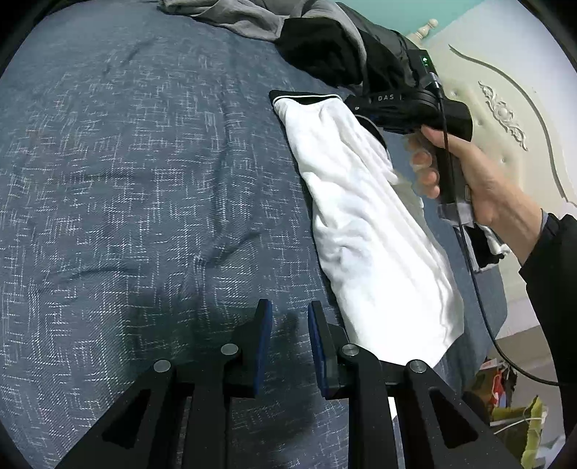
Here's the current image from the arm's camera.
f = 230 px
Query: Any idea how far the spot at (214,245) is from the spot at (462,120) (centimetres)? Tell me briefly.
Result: Around 25.7 cm, point to point.
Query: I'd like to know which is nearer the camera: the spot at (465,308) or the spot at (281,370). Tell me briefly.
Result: Looks like the spot at (281,370).
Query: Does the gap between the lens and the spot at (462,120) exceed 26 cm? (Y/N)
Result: N
